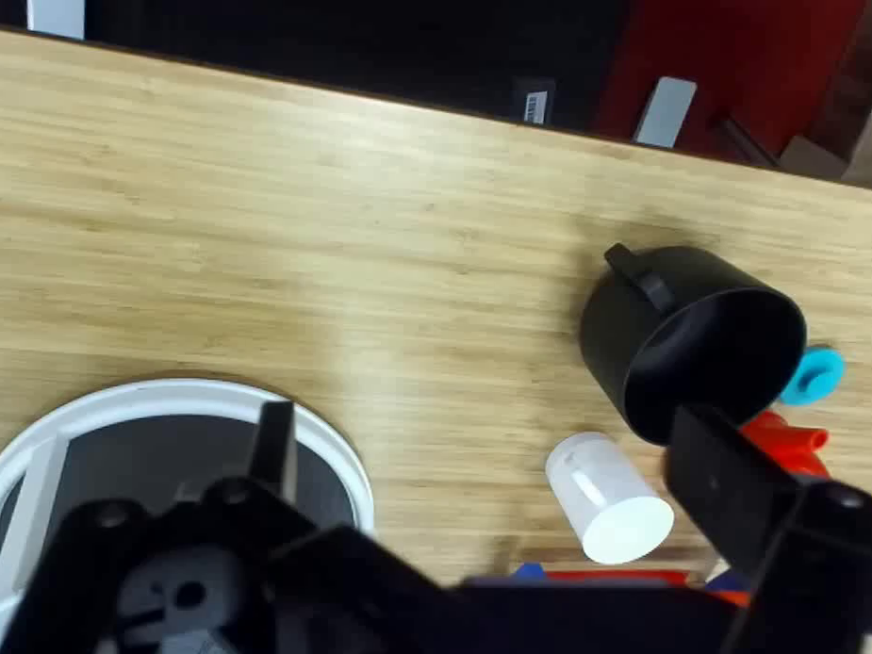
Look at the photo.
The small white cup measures 6.7 cm across.
